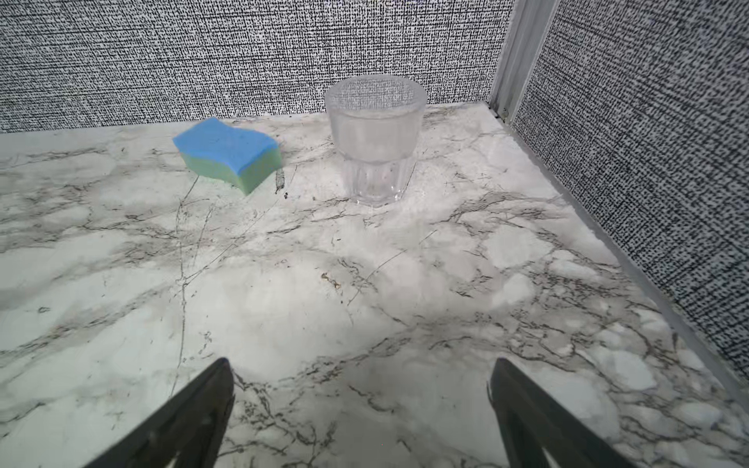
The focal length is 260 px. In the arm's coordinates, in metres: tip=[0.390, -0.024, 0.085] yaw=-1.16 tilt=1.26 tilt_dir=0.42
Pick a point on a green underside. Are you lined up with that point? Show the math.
Green underside: at (206, 168)
Spot straight below the gripper: (365, 422)
Gap right in the picture ≈ -0.168 m
Gap up in the picture ≈ 0.214 m
Picture right, in the arm's axes = (cos(yaw), sin(yaw)) = (cos(-1.16), sin(-1.16)) = (0.399, -0.917)
Picture up, in the arm's axes = (-sin(yaw), cos(yaw)) = (0.917, 0.399)
Move = gap right × picture right + gap up × picture up = -0.168 × (0.399, -0.917) + 0.214 × (0.917, 0.399) = (0.129, 0.239) m
Goal = tip + move = (0.390, -0.024) + (0.129, 0.239) = (0.519, 0.215) m
Length of the move = √(0.129² + 0.239²) = 0.272 m
Lined up (within 0.02 m)? 0.272 ≥ 0.02, so no
